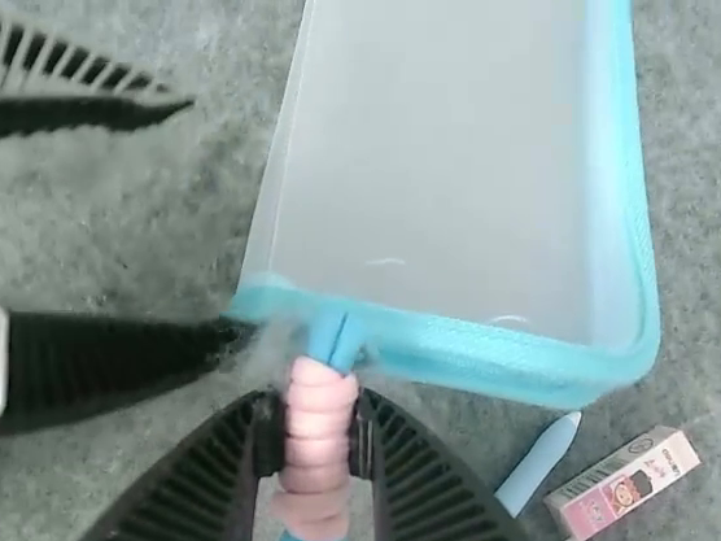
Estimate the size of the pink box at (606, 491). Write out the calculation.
Physical size ≈ 6.1 cm
Opposite edges: (559, 522), (687, 439)
Apparent size = √((687 − 559)² + (522 − 439)²) = 153 px
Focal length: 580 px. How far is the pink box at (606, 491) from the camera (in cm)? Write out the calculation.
Distance = focal length × physical size ÷ apparent size = 580 × 6.1 ÷ 153 = 23.1 cm
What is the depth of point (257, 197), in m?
0.230
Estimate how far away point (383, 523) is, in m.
0.090
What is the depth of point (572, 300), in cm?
23.4
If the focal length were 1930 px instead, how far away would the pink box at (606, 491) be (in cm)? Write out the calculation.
Distance = focal length × physical size ÷ apparent size = 1930 × 6.1 ÷ 153 = 76.9 cm
